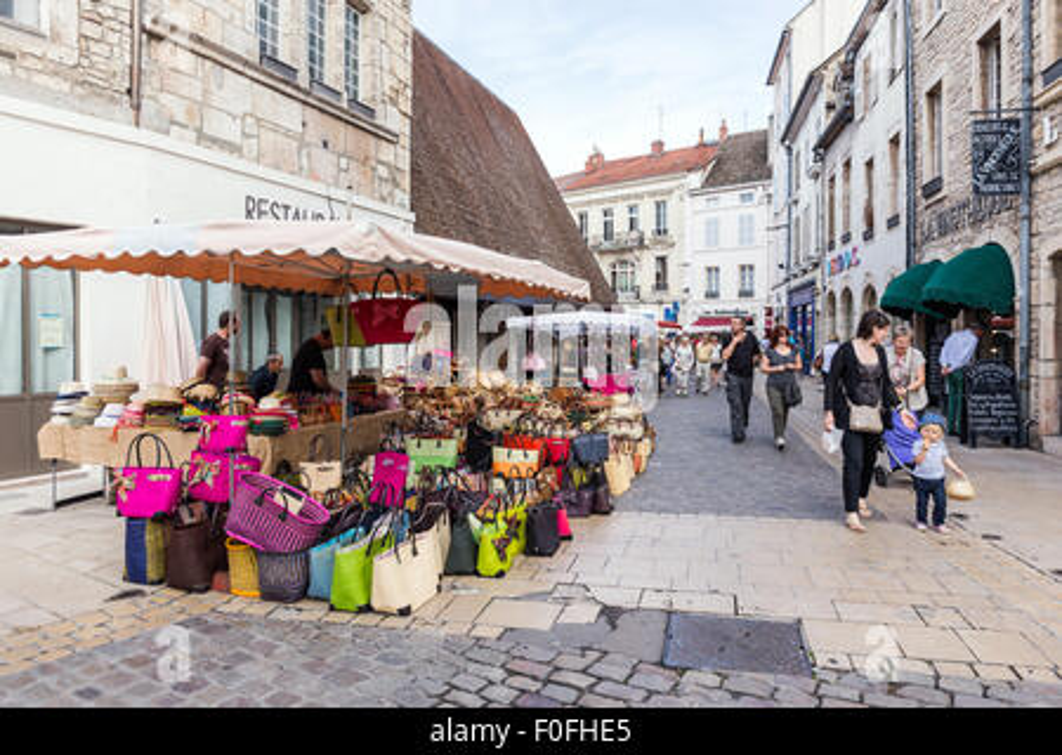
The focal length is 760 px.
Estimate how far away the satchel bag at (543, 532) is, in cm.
532.0
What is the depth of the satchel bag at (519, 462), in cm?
656.4
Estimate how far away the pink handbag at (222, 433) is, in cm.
544.9
